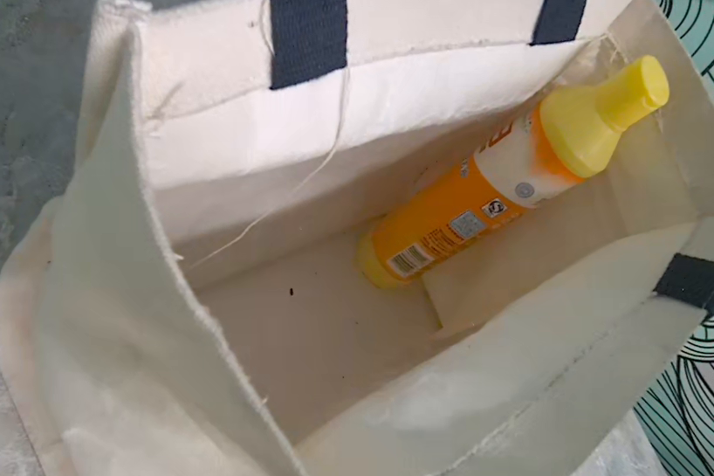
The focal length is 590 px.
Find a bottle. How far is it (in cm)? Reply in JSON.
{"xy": [554, 146], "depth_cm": 33.9}
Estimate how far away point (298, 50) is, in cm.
18.7
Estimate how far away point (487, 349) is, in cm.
24.4
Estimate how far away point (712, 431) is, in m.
0.67
